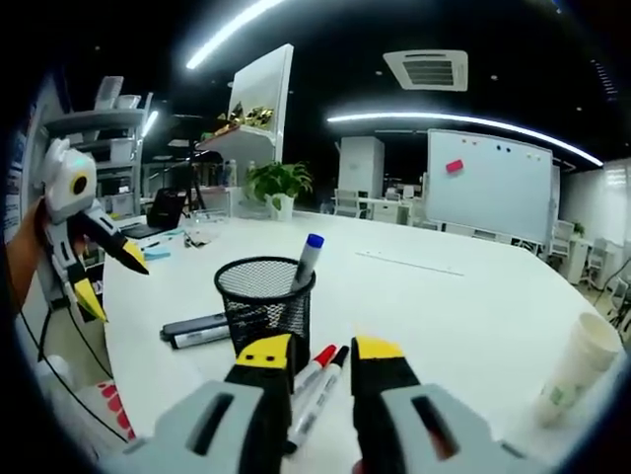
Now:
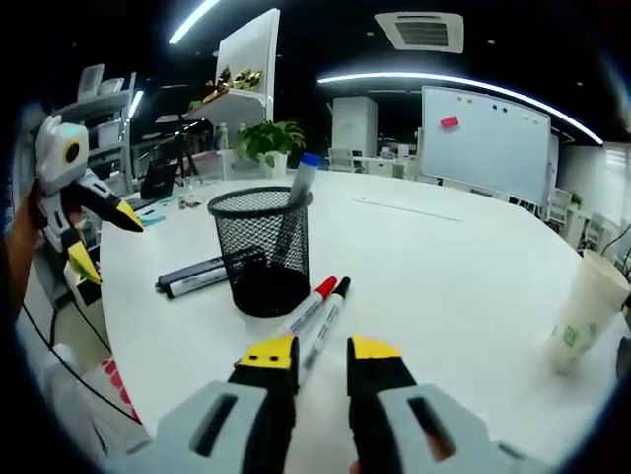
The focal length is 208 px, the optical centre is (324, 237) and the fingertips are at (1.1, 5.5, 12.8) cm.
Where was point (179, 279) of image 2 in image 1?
[184, 332]
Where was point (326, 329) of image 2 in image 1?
[324, 397]
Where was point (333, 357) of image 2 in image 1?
[328, 421]
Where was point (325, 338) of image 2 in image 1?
[323, 405]
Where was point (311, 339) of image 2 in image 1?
[309, 405]
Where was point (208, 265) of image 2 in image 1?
[212, 320]
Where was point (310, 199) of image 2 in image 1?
[313, 283]
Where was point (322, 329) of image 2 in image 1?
[320, 397]
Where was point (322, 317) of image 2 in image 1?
[320, 385]
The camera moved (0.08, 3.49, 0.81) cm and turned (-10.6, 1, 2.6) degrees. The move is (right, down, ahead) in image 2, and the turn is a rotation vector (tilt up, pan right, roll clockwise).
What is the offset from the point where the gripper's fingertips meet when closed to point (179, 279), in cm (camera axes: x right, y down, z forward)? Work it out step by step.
Match in image 1: (184, 332)
Lens distortion: too large to triangulate
Depth: about 18.8 cm
Right of the camera: about -16.2 cm
Down from the camera: about 4.7 cm
Offset = (right, down, depth) - fingertips = (-16.2, 4.7, 18.8) - (1.1, 5.5, 12.8) = (-17.3, -0.8, 6.0) cm
Between the fingers? no
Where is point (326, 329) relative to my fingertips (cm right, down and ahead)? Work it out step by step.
Match in image 1: (324, 397)
Lens distortion: too large to triangulate
Depth: about 14.9 cm
Right of the camera: about 0.2 cm
Down from the camera: about 7.1 cm
Offset = (right, down, depth) - fingertips = (0.2, 7.1, 14.9) - (1.1, 5.5, 12.8) = (-0.9, 1.6, 2.1) cm
Between the fingers? no
